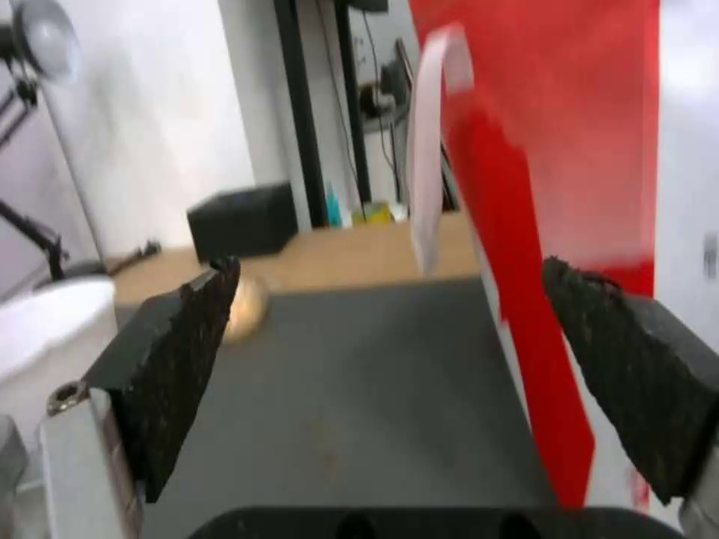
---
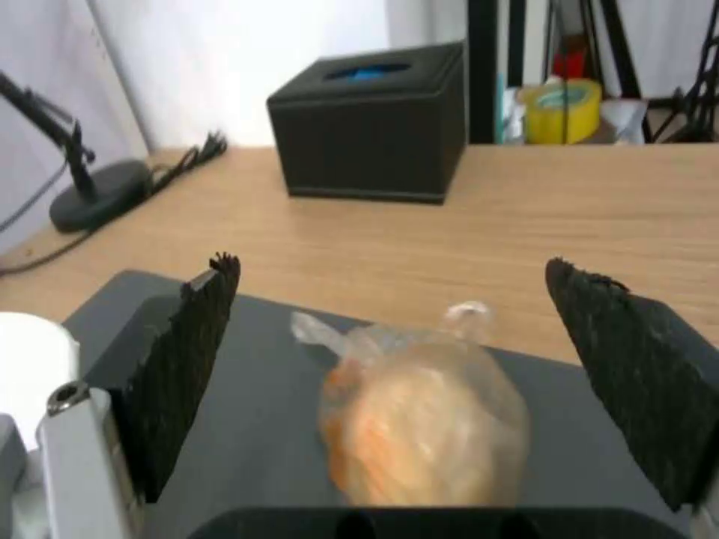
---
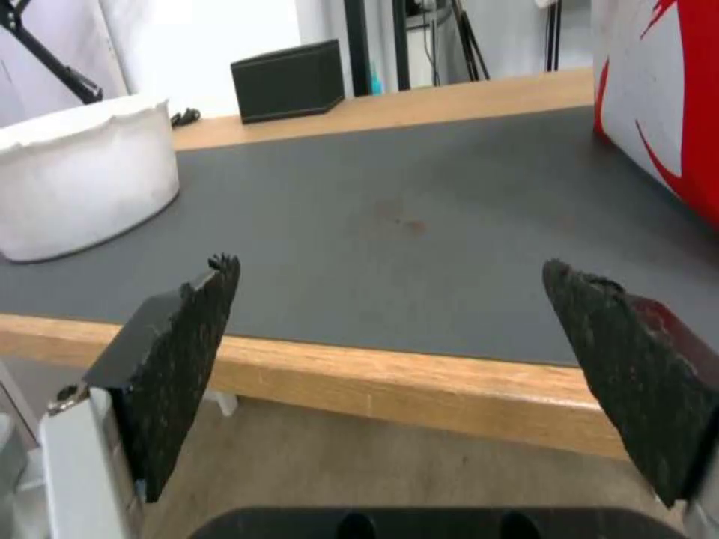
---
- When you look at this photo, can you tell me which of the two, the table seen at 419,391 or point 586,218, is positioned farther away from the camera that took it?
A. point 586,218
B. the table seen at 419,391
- A
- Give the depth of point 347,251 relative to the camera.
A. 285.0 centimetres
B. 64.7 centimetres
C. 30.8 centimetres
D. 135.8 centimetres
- C
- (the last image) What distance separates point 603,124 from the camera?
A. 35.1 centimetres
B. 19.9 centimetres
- A
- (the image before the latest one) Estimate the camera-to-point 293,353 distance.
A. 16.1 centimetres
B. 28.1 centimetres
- B
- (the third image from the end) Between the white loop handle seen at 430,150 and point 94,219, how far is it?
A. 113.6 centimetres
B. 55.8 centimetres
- A
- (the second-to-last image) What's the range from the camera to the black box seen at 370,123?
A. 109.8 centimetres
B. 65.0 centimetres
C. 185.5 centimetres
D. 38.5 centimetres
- D
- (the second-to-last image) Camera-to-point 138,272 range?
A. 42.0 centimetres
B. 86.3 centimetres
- A
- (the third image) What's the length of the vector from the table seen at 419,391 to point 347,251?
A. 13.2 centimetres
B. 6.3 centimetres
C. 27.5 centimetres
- A
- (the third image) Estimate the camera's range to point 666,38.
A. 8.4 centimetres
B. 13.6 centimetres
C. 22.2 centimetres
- C
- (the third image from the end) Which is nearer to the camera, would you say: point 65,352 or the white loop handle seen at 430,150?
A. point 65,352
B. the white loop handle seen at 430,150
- B
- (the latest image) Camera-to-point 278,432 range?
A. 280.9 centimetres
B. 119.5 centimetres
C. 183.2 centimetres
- B
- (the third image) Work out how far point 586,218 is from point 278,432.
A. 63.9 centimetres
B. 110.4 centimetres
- B
